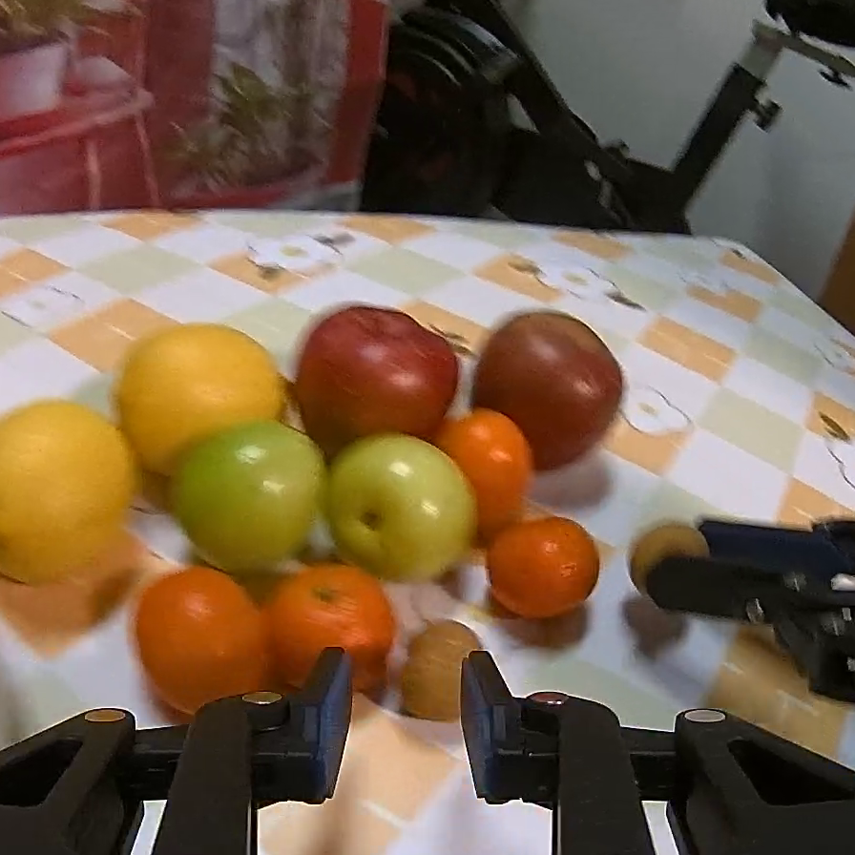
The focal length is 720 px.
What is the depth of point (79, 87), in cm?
75.0
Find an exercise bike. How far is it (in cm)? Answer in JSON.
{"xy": [445, 152], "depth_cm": 128.7}
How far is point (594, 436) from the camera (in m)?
0.268
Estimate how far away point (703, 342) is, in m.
0.408
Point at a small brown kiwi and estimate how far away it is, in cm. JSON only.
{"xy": [434, 660], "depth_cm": 19.3}
